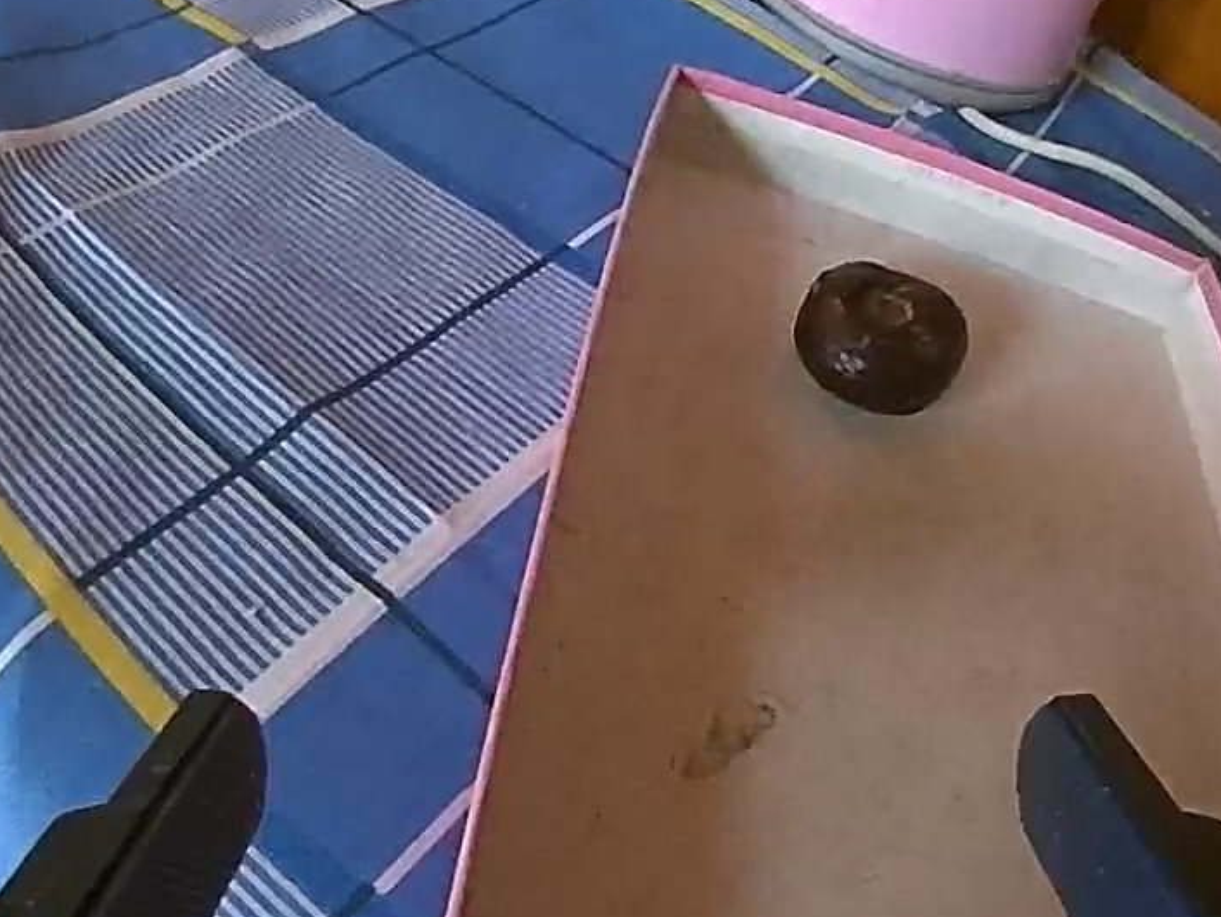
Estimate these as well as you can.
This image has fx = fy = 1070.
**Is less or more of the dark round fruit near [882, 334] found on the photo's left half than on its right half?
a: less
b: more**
a: less

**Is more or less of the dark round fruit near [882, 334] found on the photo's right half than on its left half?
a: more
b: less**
a: more

